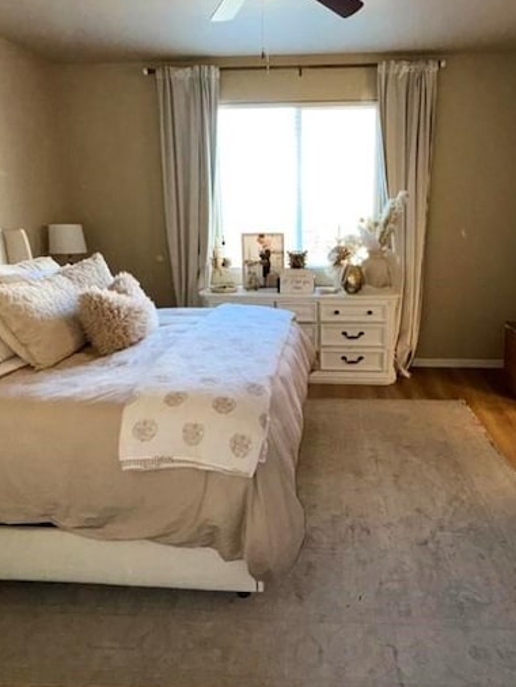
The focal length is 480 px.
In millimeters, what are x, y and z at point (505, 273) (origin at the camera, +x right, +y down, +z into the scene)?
(2136, -599, 3968)

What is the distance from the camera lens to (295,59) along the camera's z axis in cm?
384

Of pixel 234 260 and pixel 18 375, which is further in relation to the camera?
pixel 234 260

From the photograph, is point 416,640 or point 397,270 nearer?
point 416,640

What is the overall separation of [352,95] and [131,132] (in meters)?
1.87

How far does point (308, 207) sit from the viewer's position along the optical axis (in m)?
4.13

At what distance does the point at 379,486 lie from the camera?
2440mm

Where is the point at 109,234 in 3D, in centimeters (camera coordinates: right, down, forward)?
(-130, -98, 448)

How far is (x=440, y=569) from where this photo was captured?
187 centimetres

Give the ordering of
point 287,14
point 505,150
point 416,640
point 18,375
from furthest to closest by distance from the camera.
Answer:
point 505,150 → point 287,14 → point 18,375 → point 416,640

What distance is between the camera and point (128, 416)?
5.49 feet

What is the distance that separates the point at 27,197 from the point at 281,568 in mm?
3481

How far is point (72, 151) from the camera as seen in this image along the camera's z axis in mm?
4326

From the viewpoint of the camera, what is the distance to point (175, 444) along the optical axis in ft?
5.28

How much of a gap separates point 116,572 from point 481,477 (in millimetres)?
1844

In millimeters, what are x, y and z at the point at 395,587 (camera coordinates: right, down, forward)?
(532, 930, 1798)

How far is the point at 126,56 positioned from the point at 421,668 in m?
4.36

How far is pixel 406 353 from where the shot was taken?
4.07 metres

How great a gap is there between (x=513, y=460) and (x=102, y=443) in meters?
2.25

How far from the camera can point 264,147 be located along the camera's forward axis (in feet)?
13.4

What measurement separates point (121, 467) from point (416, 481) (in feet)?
5.12

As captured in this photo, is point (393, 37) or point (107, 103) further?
point (107, 103)

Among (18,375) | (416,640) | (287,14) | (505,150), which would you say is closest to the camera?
(416,640)
